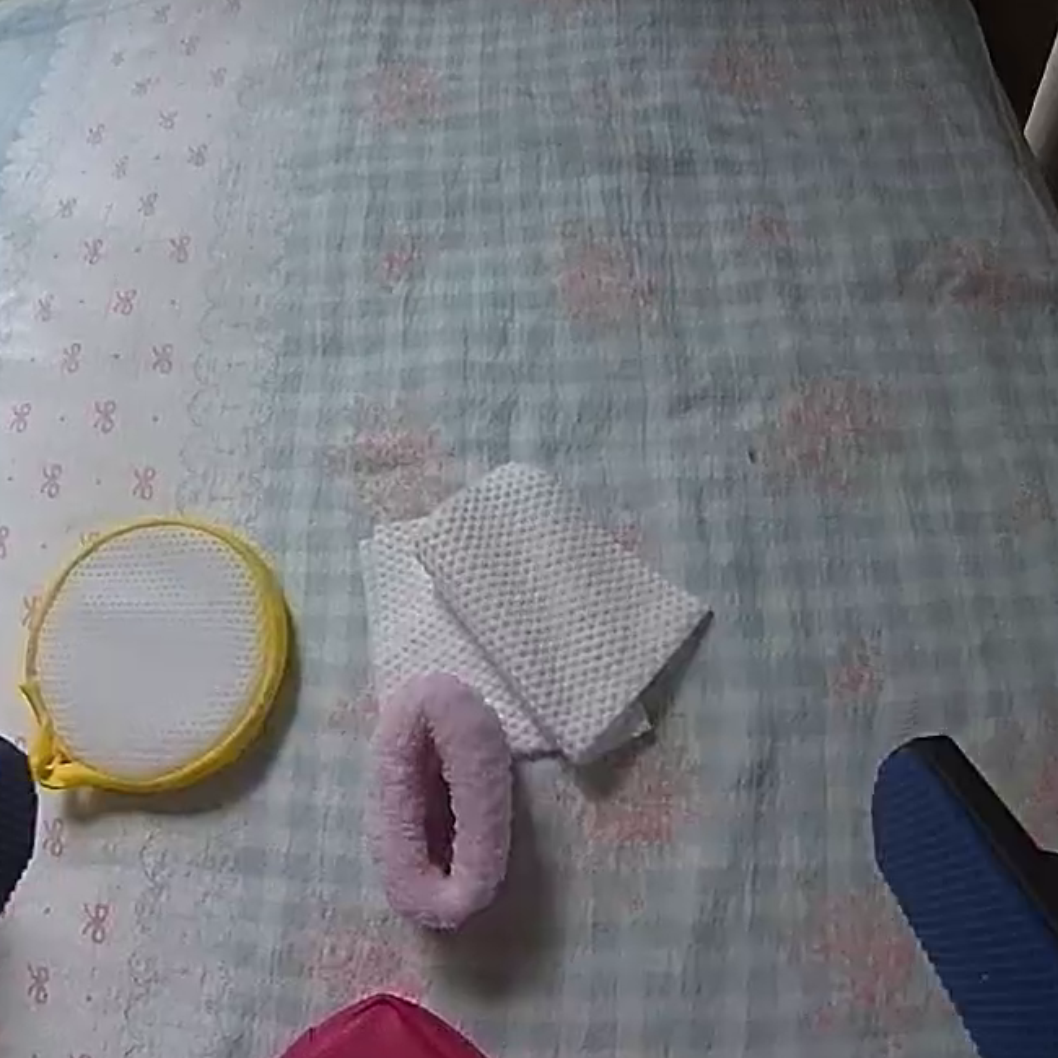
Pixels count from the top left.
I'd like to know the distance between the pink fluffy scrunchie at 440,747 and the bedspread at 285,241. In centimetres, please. Approx. 25.7 cm.
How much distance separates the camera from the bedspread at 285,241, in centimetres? Approx. 45.4 cm.
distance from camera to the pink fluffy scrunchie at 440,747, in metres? Approx. 0.295 m.
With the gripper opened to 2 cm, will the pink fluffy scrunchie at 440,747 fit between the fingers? No.
